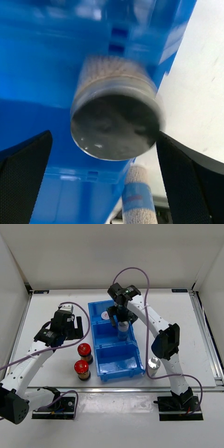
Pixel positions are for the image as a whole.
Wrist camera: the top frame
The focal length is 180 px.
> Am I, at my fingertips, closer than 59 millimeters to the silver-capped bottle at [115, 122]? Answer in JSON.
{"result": true}
